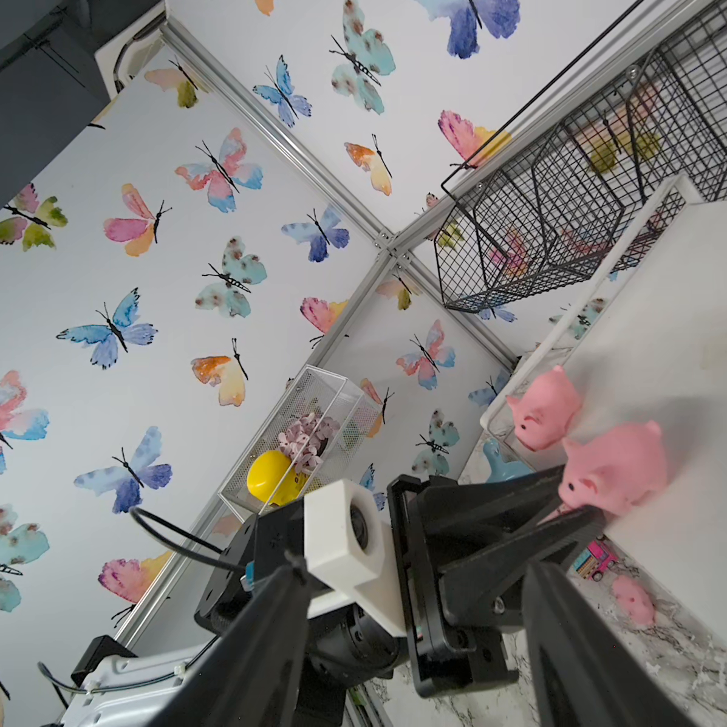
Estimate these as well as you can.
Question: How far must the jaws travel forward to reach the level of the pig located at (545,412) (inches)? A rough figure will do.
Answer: about 5 inches

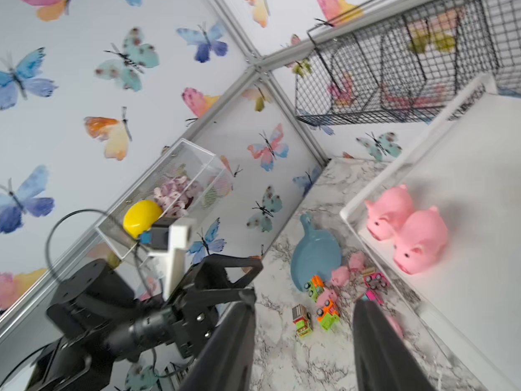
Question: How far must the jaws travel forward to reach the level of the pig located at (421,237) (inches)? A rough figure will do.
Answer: about 4 inches

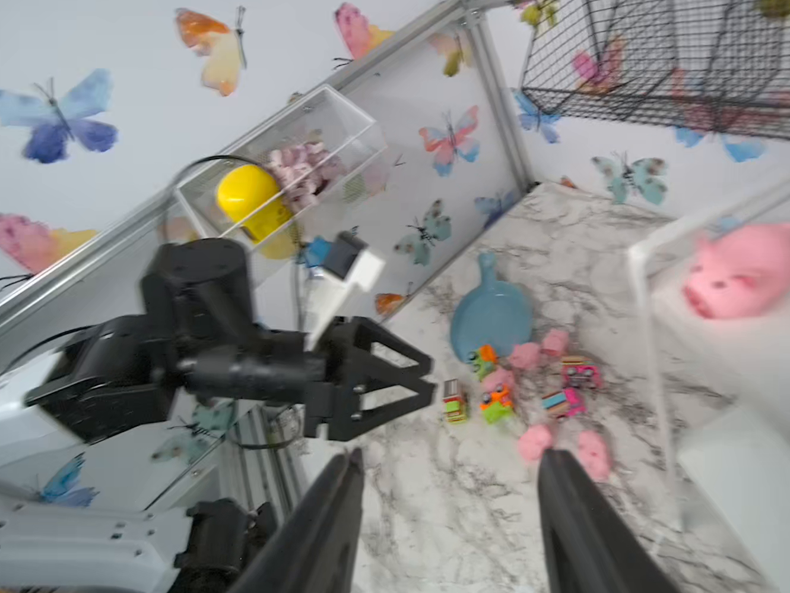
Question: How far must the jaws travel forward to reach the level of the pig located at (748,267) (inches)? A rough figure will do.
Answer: about 3 inches

